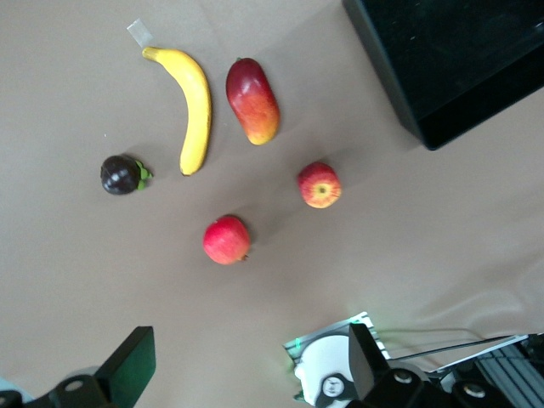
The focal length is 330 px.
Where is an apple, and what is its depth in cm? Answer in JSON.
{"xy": [320, 184], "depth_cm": 50.4}
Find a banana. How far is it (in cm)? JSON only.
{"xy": [193, 106], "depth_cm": 47.4}
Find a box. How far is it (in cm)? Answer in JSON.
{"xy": [459, 60], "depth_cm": 49.5}
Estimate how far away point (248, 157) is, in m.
0.542
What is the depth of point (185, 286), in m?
0.644
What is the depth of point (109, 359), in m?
0.120
